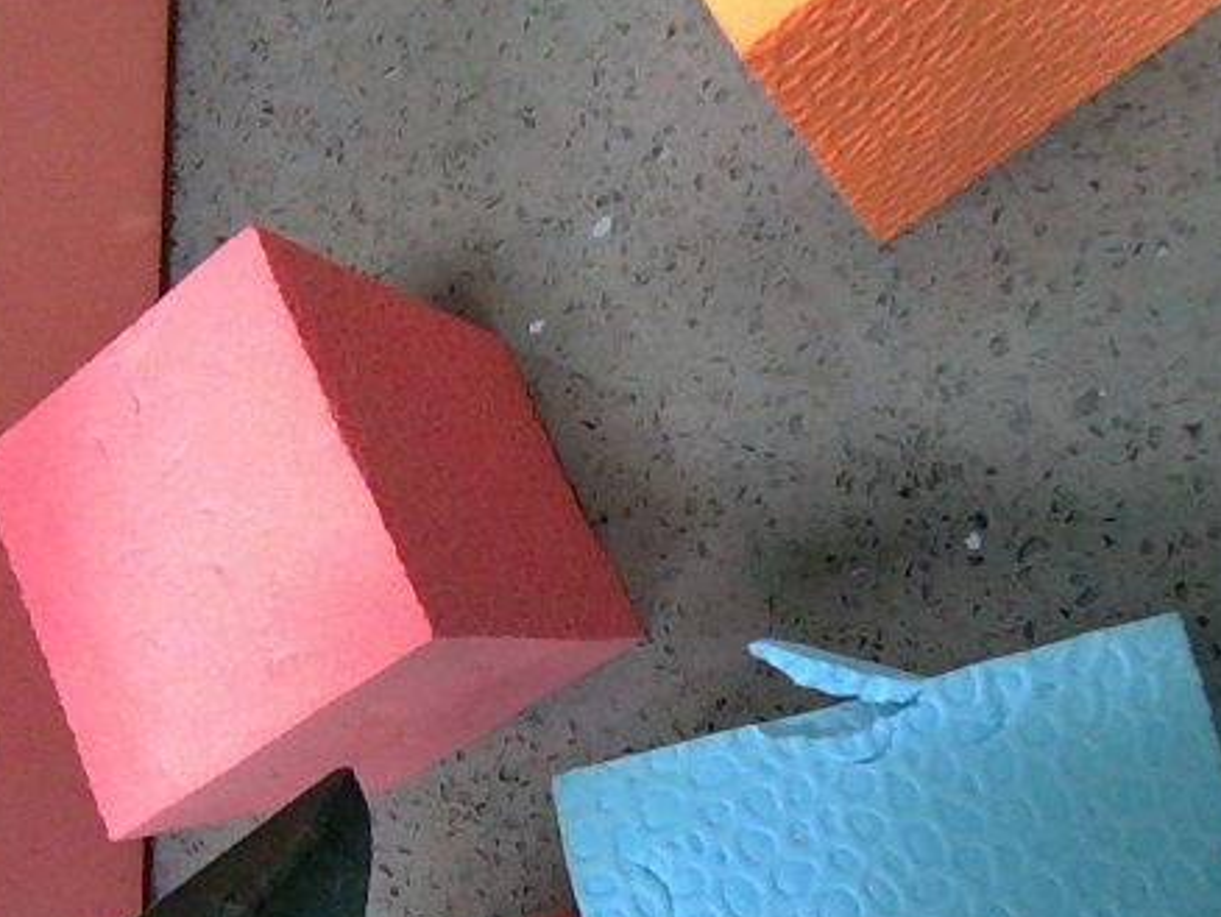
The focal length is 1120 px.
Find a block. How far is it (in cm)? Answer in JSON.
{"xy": [302, 542], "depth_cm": 13.3}
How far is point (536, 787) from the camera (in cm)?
18.6
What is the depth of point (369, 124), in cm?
20.5
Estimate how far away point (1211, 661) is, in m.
0.150
